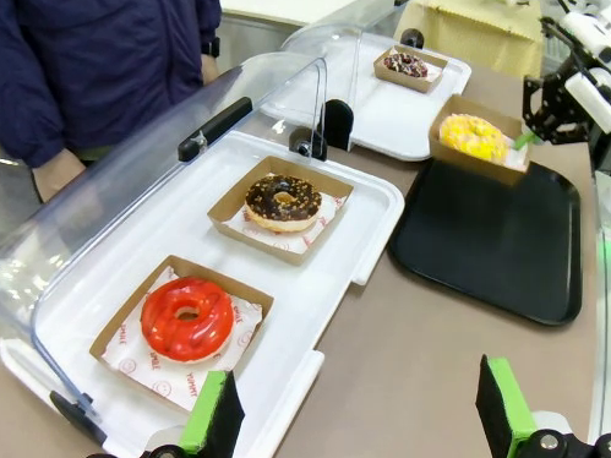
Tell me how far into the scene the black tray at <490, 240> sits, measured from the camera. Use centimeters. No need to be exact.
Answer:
56 centimetres
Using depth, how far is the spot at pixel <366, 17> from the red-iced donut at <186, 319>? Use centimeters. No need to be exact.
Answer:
53 centimetres
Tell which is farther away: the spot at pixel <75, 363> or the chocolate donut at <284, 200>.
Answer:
the chocolate donut at <284, 200>
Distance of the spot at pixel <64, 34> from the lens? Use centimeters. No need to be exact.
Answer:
50 centimetres
